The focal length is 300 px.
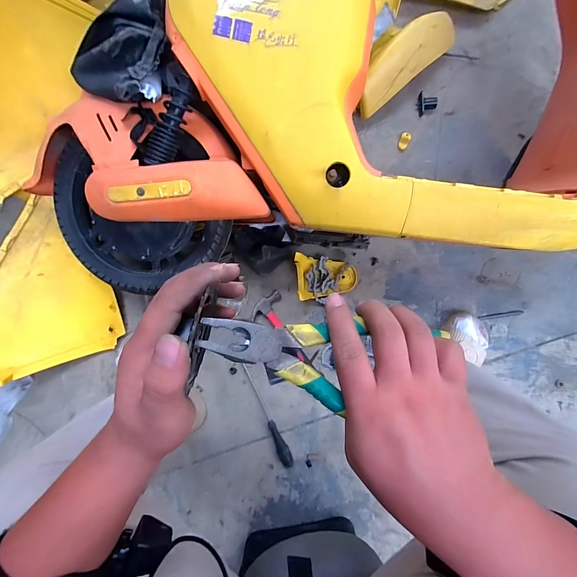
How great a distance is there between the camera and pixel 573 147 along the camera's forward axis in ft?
1.890

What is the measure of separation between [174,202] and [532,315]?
87.9 cm

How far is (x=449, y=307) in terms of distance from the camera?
76.8 centimetres

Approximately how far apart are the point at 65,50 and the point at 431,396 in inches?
34.86

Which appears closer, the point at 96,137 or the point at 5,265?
the point at 96,137

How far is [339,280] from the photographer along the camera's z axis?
0.761 meters

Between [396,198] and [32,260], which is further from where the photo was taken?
[32,260]

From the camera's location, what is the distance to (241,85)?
19.01 inches

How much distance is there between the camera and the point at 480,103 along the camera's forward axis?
2.662 ft

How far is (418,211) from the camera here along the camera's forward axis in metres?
0.518

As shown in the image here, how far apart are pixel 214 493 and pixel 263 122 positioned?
0.837 metres

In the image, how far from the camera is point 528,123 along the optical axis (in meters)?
0.791

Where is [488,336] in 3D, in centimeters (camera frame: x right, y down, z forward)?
(51.1, 12.2, 76.1)

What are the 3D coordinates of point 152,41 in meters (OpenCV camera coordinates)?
(-0.236, -0.430, 0.519)

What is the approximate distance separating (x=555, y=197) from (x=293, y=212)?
43.6 centimetres

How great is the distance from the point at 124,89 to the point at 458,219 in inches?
23.96

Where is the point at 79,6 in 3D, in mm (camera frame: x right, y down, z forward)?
(-412, -556, 587)

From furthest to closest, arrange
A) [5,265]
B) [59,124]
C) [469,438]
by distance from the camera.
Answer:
1. [5,265]
2. [59,124]
3. [469,438]

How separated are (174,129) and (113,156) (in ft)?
0.398

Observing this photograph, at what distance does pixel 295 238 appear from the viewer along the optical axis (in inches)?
29.24

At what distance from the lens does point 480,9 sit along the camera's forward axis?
786 mm

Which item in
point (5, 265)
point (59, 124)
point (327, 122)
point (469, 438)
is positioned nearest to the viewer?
point (469, 438)

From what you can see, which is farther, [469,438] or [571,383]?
[571,383]
